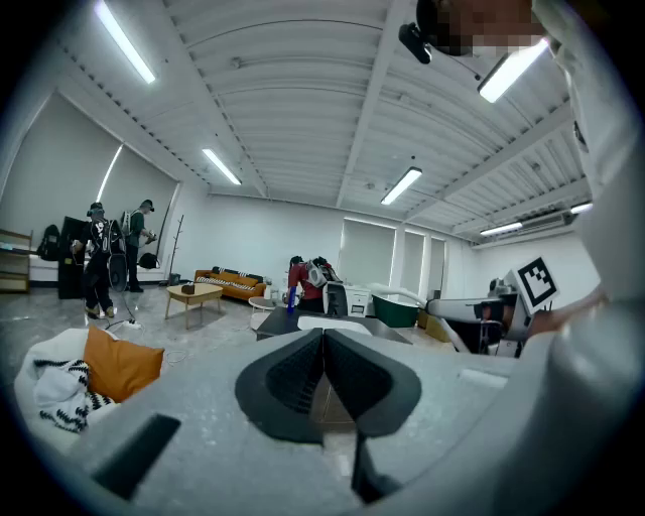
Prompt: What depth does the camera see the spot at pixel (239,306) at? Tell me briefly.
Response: About 292 cm.

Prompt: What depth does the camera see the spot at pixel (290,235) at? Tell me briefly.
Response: About 388 cm.

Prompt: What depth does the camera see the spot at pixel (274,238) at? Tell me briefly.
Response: About 386 cm.

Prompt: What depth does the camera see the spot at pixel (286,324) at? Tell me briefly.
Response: About 80 cm.

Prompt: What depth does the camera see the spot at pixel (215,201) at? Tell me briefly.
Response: About 386 cm.

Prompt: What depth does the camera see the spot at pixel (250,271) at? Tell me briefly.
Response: About 375 cm.

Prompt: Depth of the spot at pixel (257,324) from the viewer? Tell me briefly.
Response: Estimated at 202 cm.

